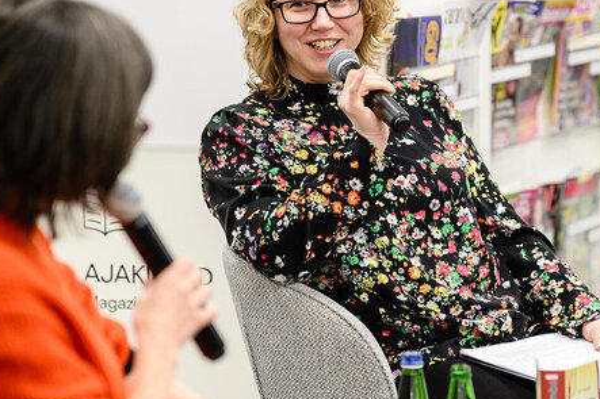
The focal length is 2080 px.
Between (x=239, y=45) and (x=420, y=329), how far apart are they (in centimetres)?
102

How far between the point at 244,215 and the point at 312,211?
6.9 inches

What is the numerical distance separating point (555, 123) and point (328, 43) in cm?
226

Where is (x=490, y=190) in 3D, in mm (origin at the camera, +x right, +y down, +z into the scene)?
(405, -20, 4420)

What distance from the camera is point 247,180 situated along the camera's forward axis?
392cm

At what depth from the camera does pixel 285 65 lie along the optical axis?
4309mm

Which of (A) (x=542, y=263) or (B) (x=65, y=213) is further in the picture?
(A) (x=542, y=263)

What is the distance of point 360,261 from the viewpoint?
390cm

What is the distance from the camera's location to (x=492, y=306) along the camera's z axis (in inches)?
160

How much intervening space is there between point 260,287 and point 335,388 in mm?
237

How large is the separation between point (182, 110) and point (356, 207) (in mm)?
1057

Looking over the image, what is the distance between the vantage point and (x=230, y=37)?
186 inches

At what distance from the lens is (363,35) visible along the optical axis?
4.46 metres

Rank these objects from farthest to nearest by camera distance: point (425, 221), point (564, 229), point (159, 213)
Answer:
point (564, 229) > point (159, 213) > point (425, 221)

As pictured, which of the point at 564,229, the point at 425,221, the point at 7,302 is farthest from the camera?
the point at 564,229

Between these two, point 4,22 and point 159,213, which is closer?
point 4,22

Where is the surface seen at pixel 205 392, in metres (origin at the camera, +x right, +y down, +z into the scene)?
(-0.23, 0.47, 5.08)

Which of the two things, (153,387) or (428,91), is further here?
(428,91)

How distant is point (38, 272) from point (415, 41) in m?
2.74

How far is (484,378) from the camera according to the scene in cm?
382

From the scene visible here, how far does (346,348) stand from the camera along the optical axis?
3.77 m

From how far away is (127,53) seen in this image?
2362mm

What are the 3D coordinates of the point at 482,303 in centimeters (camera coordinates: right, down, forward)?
(35, 20, 403)
